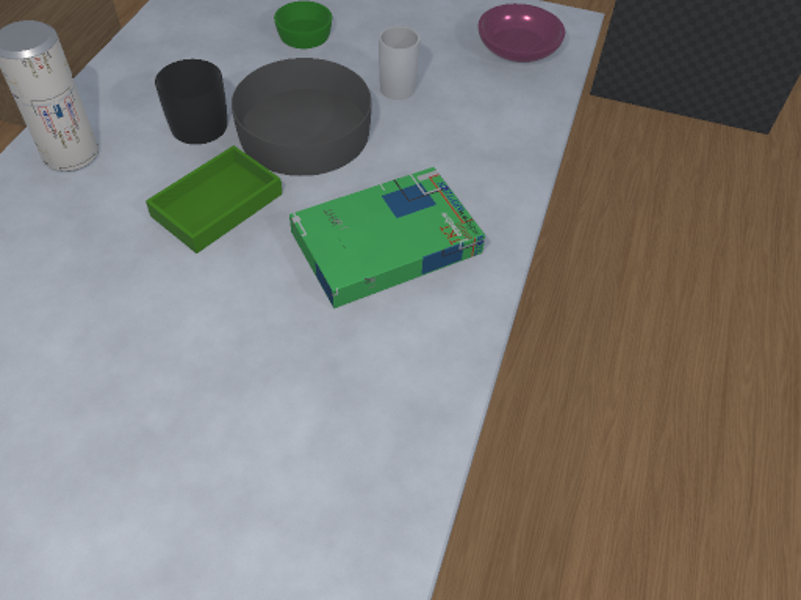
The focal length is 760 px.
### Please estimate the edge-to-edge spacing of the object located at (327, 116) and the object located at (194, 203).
0.9 cm

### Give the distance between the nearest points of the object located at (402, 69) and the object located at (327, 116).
3.1 cm

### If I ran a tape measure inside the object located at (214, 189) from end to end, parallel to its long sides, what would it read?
9.7 cm

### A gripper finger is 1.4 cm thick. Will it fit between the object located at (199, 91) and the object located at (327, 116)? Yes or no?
no

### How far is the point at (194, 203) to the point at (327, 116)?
17.5 cm

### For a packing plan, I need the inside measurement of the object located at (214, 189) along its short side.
5.9 cm

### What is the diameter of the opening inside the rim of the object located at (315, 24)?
6.0 cm

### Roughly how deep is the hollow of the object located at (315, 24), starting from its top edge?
2.0 cm

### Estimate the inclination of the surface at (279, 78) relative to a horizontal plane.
87°

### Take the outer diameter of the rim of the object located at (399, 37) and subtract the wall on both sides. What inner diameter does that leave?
3.7 cm

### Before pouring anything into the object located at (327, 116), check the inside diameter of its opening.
13.4 cm

